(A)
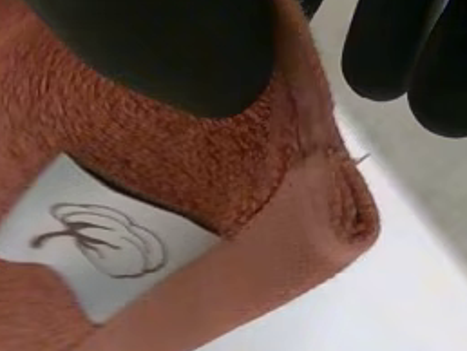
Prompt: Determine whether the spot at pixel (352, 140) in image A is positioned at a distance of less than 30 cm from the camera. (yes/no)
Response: No.

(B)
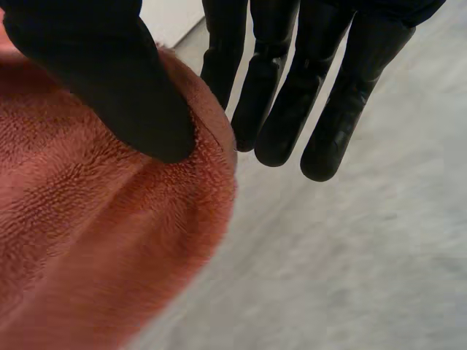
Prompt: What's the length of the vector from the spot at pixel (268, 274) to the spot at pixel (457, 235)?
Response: Around 35.1 cm.

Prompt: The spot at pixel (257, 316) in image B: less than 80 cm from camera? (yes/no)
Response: Yes.

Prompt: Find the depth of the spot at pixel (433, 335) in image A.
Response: Around 67.2 cm.

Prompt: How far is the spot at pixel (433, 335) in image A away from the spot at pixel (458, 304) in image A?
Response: Around 8.3 cm.

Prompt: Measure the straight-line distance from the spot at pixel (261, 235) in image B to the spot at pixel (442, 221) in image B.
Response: Around 33.9 cm.

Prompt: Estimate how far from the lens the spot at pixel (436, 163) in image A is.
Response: Around 77.0 cm.

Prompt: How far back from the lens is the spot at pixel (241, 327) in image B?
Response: Around 55.7 cm.

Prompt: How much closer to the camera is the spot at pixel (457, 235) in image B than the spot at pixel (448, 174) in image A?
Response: 25.7 cm.

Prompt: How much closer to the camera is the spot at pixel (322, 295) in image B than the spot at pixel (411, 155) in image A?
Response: 24.5 cm.

